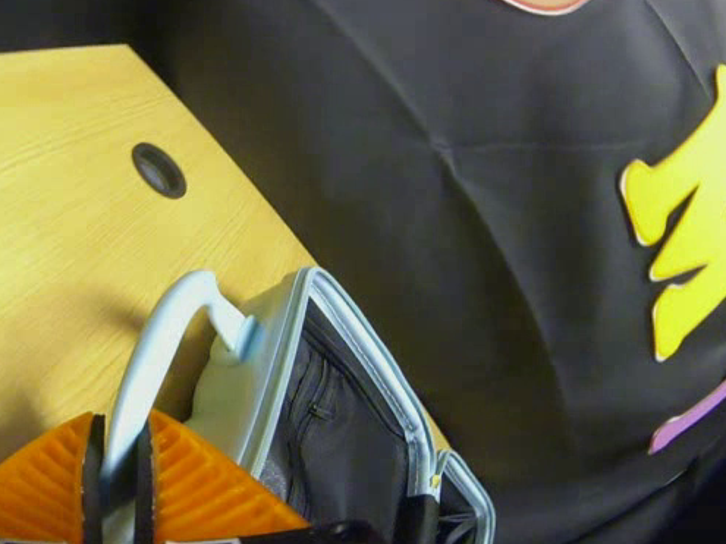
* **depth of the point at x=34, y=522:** 6.4 centimetres
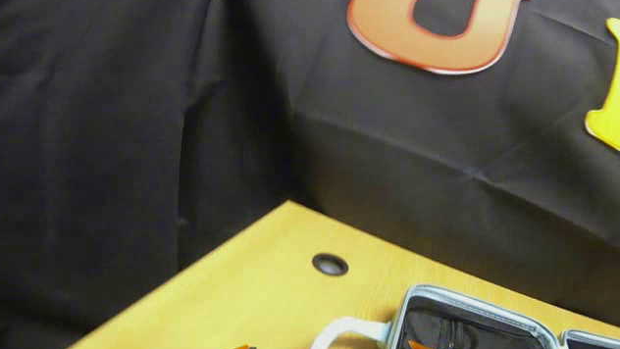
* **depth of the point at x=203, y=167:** 56.5 centimetres
